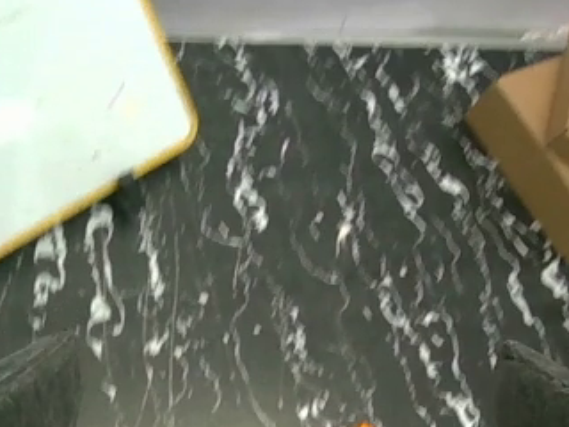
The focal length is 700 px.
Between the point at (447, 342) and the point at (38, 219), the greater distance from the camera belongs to the point at (447, 342).
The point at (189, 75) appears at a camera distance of 646 mm.
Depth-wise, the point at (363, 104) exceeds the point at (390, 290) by 95 mm.
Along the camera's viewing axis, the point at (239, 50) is 683 mm out.
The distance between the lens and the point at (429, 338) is 604 mm.
